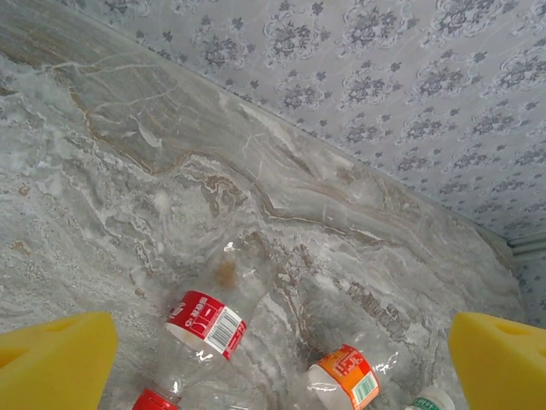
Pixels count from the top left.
1. The red-labelled bottle located at 209,320 is how far from the camera? Reply in plain English.
It's roughly 10.3 inches from the lens.
2. Point 430,294 is how far from the camera? Reply in plain English.
It's roughly 20.5 inches from the lens.
3. Point 74,239 is how far from the camera? Reply in plain English.
It's roughly 11.0 inches from the lens.
